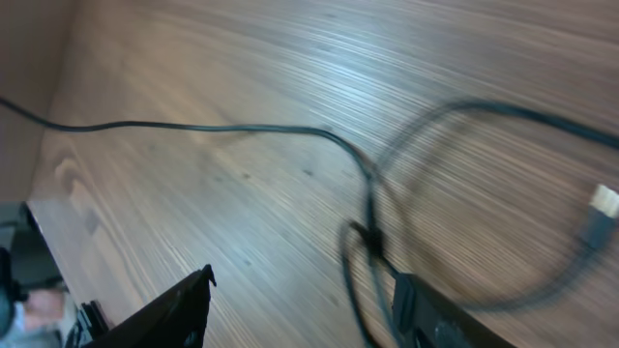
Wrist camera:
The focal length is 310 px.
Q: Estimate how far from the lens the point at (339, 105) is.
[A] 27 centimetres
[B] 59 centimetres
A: [A] 27 centimetres
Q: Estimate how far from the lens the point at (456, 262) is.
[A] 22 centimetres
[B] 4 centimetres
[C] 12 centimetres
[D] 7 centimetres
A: [A] 22 centimetres
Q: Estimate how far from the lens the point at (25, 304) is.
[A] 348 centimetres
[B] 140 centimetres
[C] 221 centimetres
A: [C] 221 centimetres
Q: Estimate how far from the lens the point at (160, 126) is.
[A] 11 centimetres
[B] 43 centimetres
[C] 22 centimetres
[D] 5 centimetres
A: [B] 43 centimetres
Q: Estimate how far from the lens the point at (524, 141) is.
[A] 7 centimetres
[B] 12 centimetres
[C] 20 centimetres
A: [C] 20 centimetres
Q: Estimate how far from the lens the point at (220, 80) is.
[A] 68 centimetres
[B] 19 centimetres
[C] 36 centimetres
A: [C] 36 centimetres
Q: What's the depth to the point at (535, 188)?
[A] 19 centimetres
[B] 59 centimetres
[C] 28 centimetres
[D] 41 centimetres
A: [A] 19 centimetres
